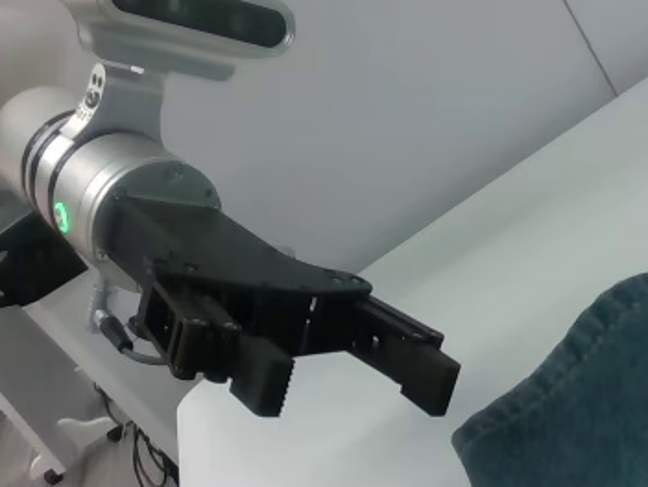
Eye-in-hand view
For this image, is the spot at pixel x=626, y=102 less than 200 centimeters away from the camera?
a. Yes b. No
a
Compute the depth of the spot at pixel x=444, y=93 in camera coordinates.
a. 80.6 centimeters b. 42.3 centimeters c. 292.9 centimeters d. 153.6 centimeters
a
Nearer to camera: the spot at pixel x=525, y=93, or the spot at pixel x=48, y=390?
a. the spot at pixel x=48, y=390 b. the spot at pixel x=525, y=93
b
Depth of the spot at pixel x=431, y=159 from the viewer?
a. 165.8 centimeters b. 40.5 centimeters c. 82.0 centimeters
c
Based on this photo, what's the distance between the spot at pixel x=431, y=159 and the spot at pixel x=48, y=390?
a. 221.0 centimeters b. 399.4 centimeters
a
